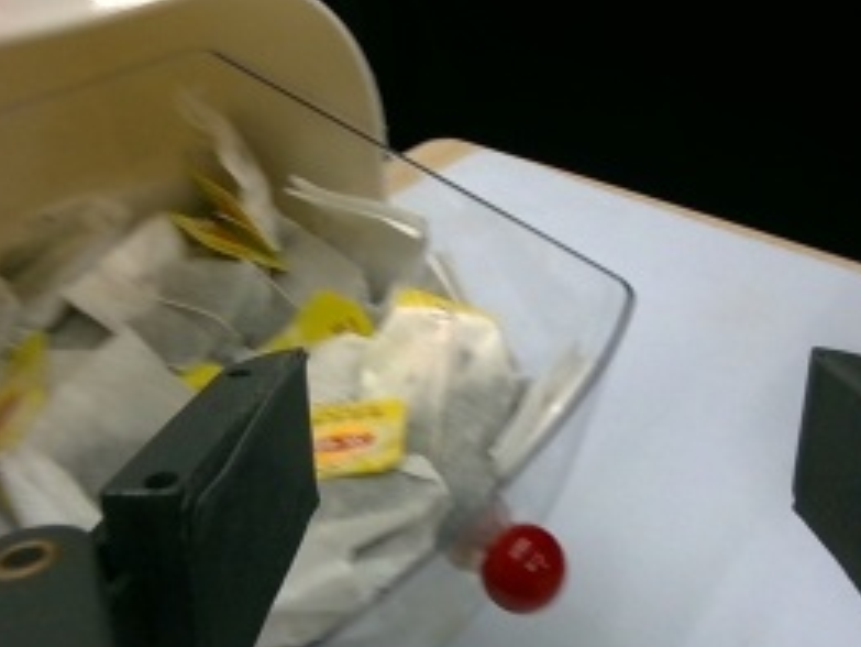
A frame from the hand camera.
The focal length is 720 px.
| the small red knob breadth | 1.6 cm |
| the small red knob compared to the tea bags, nearer | the small red knob |
